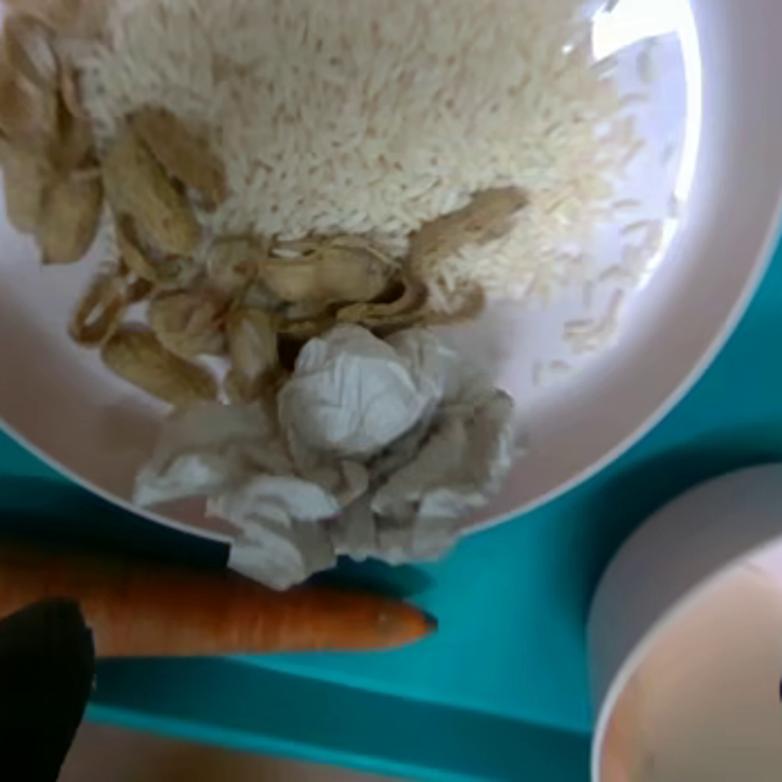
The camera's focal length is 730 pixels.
Looking at this photo directly, which side of the picture is the white plate @ column 699, row 30 on, left or right?
[1] left
[2] right
Answer: 2
If you stood in front of the camera looking at it, would the carrot @ column 165, row 610 be on your right?
[1] no
[2] yes
Answer: 2
